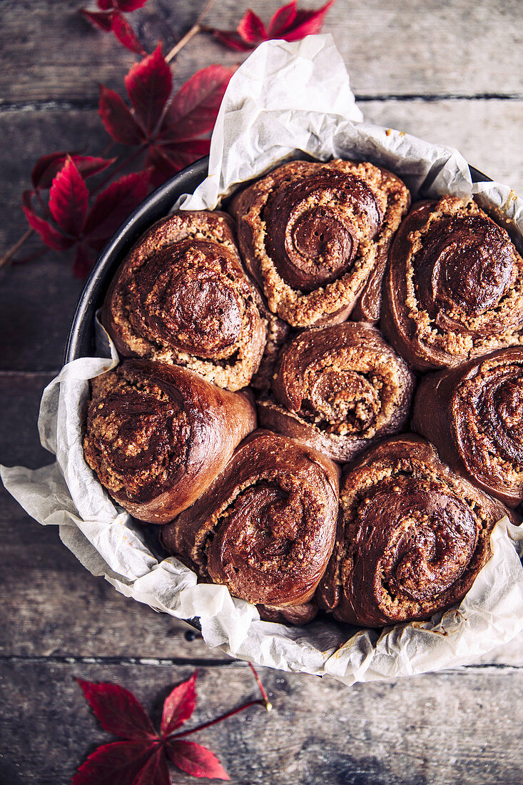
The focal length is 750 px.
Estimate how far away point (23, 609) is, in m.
0.47
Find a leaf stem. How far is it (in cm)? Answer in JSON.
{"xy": [217, 719], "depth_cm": 46.3}
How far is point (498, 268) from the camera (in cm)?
36.3
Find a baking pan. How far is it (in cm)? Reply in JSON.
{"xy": [126, 243], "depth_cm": 39.4}
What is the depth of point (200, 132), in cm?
43.9
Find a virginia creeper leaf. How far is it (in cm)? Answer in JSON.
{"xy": [149, 88], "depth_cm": 42.6}
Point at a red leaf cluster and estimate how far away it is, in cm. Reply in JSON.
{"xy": [165, 114], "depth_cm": 44.4}
